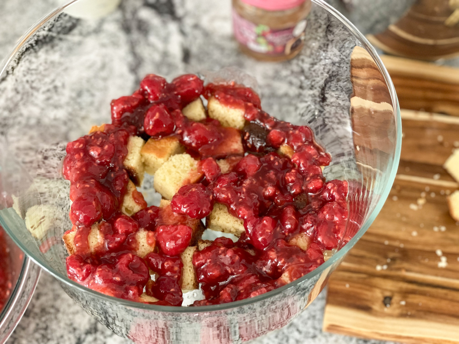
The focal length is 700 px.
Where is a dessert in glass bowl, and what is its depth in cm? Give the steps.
Pixel: (198, 195)
Edges: (69, 195), (345, 198)
Apparent size = √((345 − 69)² + (198 − 195)²) = 276 px
True size ≈ 18.2 cm
Distance = focal length × true size / apparent size = 700 × 18.2 / 276 = 46.2 cm
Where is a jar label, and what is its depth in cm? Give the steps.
Pixel: (268, 36)
Edges: (233, 30), (303, 41)
Apparent size = √((303 − 233)² + (41 − 30)²) = 71 px
True size ≈ 6.0 cm
Distance = focal length × true size / apparent size = 700 × 6.0 / 71 = 59.2 cm
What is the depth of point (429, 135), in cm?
58.9
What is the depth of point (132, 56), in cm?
62.4
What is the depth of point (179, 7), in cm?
65.8
